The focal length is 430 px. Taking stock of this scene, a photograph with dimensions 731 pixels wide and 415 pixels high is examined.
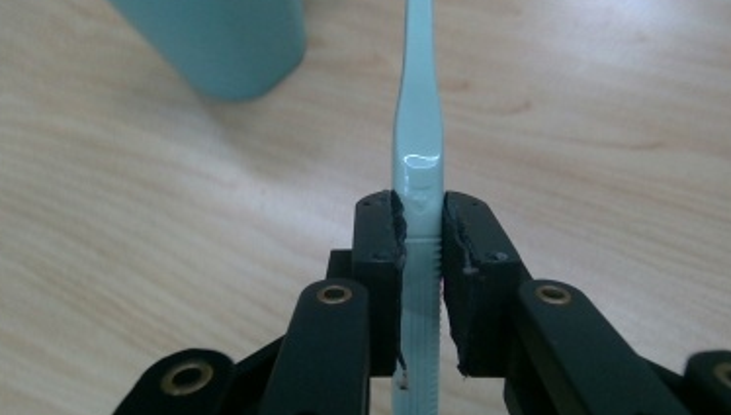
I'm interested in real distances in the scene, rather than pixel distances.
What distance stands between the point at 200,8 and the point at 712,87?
0.793 feet

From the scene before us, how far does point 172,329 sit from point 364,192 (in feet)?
0.339

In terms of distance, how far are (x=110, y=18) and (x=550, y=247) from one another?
0.279 metres

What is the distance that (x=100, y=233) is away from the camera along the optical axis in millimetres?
208

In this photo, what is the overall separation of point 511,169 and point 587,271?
56 millimetres

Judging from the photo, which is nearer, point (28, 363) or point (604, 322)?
point (604, 322)

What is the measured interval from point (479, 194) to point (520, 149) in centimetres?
3.2

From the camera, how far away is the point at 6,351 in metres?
0.192

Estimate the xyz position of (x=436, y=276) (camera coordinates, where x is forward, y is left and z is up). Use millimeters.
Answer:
(94, -16, -15)

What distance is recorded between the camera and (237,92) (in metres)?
0.220

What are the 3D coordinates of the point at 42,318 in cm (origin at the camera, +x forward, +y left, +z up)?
(19.5, 14.4, -4.9)

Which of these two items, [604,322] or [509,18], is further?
[509,18]

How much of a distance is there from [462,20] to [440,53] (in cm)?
2.6

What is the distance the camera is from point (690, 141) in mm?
196

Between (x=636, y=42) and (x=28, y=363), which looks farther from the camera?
(x=636, y=42)

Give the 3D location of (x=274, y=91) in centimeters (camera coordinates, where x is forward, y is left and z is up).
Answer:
(22.8, 4.8, 6.2)

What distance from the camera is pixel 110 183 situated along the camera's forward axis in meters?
0.217

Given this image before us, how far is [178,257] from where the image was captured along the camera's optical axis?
0.654 feet

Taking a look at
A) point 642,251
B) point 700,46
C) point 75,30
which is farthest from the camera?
point 75,30

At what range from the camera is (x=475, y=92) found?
0.216 metres

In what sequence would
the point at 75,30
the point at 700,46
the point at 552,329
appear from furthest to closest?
1. the point at 75,30
2. the point at 700,46
3. the point at 552,329

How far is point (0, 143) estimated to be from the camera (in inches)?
9.15

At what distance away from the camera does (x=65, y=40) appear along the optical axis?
0.256m
